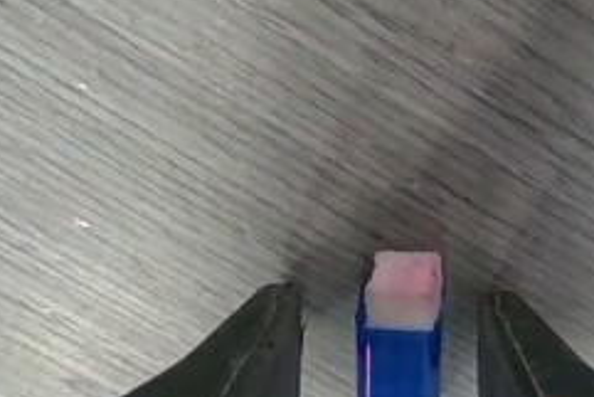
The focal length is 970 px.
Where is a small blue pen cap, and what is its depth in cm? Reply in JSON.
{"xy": [400, 302], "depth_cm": 13.9}
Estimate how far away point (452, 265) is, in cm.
14.6
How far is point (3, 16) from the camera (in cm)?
13.2
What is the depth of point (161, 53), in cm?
13.3
